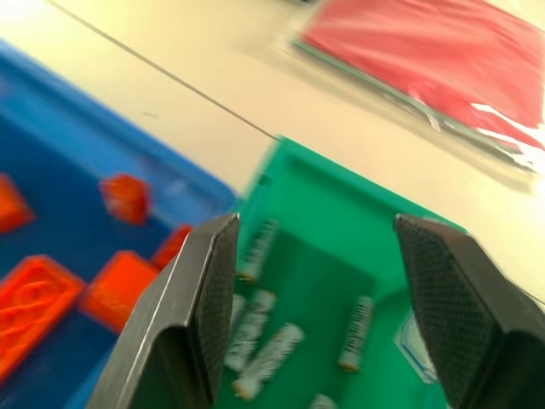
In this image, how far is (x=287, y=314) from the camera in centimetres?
20.8

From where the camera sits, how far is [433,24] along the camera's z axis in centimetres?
38.0

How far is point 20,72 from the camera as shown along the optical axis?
238 mm

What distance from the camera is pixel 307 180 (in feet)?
0.65

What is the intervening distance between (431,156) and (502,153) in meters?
0.09

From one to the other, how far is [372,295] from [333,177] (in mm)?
89

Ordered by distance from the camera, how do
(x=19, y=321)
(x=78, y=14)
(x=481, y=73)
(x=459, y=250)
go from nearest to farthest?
(x=459, y=250), (x=19, y=321), (x=78, y=14), (x=481, y=73)

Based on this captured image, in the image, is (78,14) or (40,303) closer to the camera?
(40,303)

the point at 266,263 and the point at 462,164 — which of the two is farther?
the point at 462,164

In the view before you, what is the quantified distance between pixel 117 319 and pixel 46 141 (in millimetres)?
135

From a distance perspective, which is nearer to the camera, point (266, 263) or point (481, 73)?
point (266, 263)

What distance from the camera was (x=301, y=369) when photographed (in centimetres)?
19.6

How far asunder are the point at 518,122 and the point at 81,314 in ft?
1.41

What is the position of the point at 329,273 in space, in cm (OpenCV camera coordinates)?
(4.0, 4.6, 22.3)

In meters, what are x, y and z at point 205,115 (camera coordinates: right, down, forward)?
(-0.051, -0.073, 0.274)

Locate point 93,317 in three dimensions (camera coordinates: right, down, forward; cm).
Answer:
(-9.5, 6.1, 18.0)

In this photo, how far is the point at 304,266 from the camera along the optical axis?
0.726ft

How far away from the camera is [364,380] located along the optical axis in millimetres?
197

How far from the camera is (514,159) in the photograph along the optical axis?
34.5 centimetres

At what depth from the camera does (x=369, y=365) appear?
20.2 cm

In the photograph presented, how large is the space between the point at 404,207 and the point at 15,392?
0.22m

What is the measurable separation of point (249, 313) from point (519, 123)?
1.144 ft

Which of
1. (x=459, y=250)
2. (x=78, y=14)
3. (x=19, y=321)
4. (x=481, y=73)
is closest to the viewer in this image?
(x=459, y=250)
